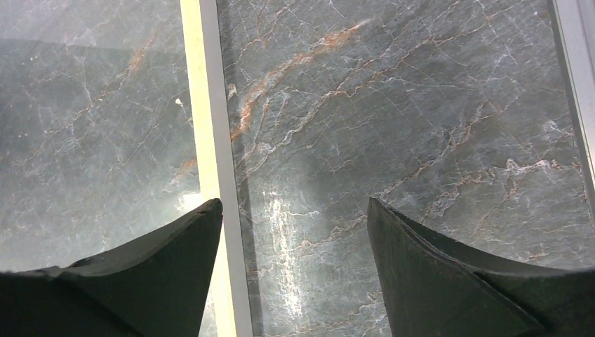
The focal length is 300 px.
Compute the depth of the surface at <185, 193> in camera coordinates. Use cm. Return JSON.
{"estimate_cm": 23}
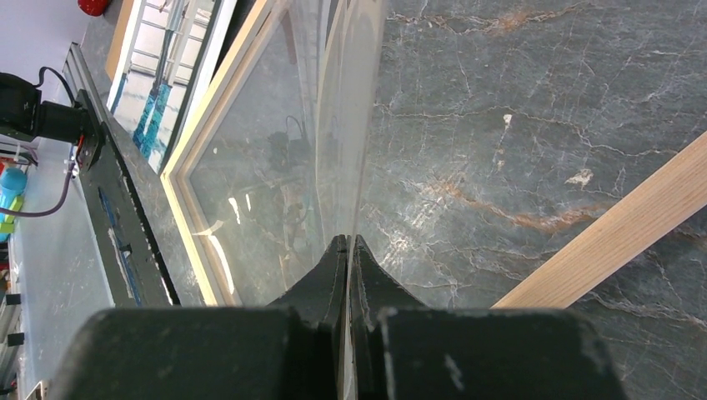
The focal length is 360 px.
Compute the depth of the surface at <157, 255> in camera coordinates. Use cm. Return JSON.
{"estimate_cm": 43}
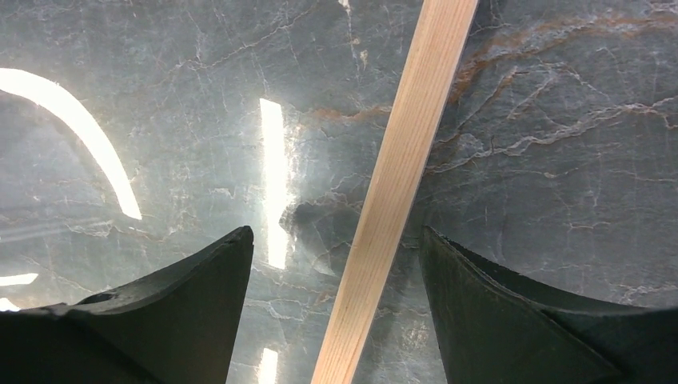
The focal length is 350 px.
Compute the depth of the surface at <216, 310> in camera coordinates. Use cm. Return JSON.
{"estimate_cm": 11}
